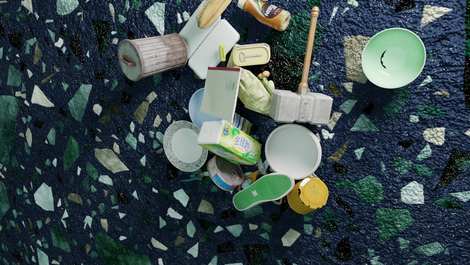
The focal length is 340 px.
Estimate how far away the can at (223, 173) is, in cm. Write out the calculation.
Endpoints: (207, 165), (243, 181)
Real size ≈ 13.3 cm
Size in the image = √((243 - 207)² + (181 - 165)²) = 39 px
Distance = focal length · real size / size in the image = 340 · 13.3 / 39 = 115.9 cm
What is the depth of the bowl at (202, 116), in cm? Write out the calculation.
Endpoints: (200, 88), (218, 120)
Real size ≈ 12.6 cm
Size in the image = √((218 - 200)² + (120 - 88)²) = 37 px
Distance = focal length · real size / size in the image = 340 · 12.6 / 37 = 115.8 cm
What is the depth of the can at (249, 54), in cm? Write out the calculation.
Endpoints: (233, 56), (270, 54)
Real size ≈ 11.3 cm
Size in the image = √((270 - 233)² + (56 - 54)²) = 37 px
Distance = focal length · real size / size in the image = 340 · 11.3 / 37 = 103.8 cm
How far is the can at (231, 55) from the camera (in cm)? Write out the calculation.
Endpoints: (235, 43), (231, 67)
Real size ≈ 7.7 cm
Size in the image = √((235 - 231)² + (67 - 43)²) = 24 px
Distance = focal length · real size / size in the image = 340 · 7.7 / 24 = 109.1 cm
